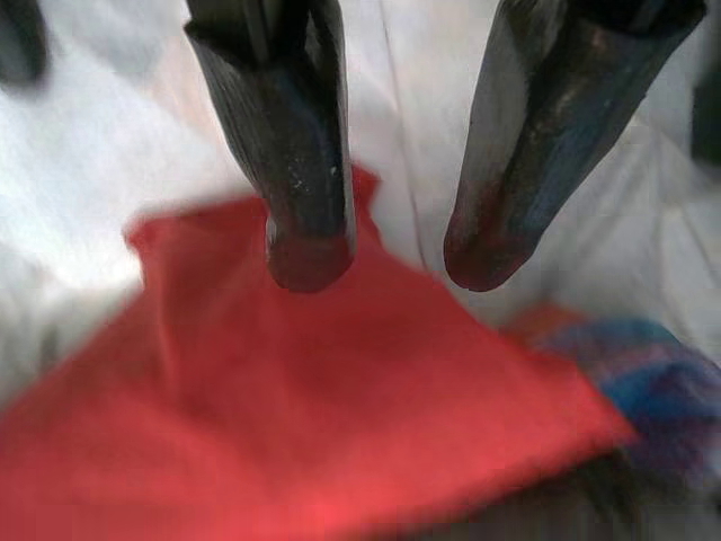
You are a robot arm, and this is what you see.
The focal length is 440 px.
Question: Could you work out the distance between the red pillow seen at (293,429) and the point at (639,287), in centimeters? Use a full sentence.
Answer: The red pillow seen at (293,429) and the point at (639,287) sit about 81.5 centimeters from each other.

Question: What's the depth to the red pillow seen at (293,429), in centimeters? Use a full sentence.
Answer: In camera coordinates, the red pillow seen at (293,429) has a depth of 20.7 centimeters.

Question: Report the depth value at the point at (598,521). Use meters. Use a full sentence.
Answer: The camera is separated from the point at (598,521) by 0.229 meters.

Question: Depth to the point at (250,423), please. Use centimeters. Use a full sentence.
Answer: From where the picture was taken, the point at (250,423) is about 20.9 centimeters away.

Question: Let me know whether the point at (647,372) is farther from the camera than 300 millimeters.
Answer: Yes

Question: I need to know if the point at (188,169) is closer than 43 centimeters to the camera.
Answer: No

